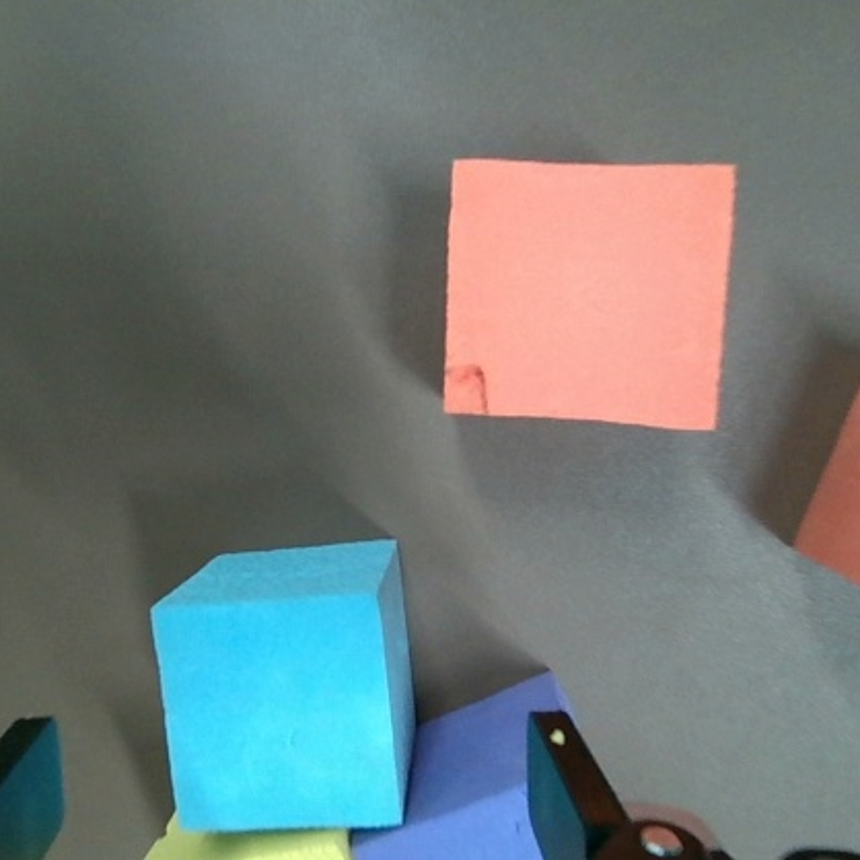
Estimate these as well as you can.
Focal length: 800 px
The light blue foam cube at pixel x=284, y=690, left or right of the fingertips, and how much (inches)? Use signs: + is left. Answer: 0.2
Looking down the gripper's axis, how far ahead of the tips is the light blue foam cube at pixel x=284, y=690 (inches)? Answer: 1.3
